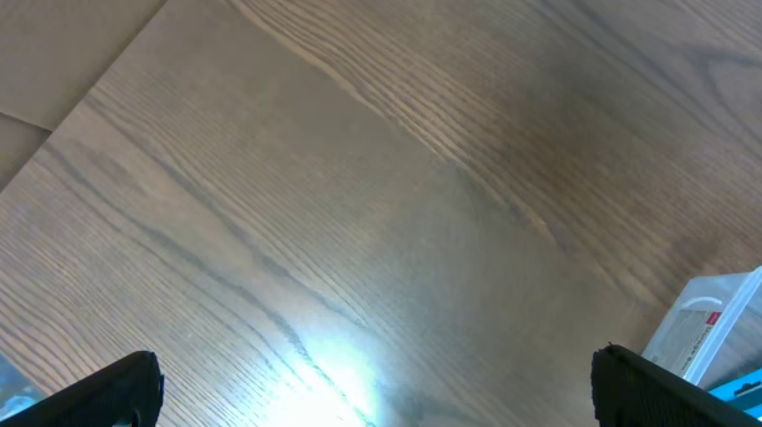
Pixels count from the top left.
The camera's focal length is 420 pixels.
Seen from the wrist camera, the container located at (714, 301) is offset from the fingertips by 10.8 inches right.
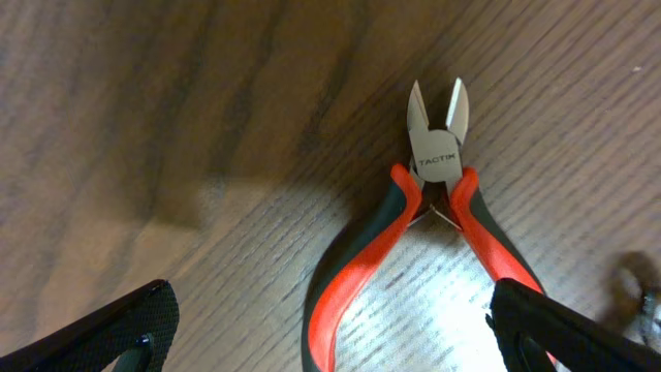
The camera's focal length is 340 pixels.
Seen from the wrist camera, the pliers are offset from the fingertips by 0.4 inches right.
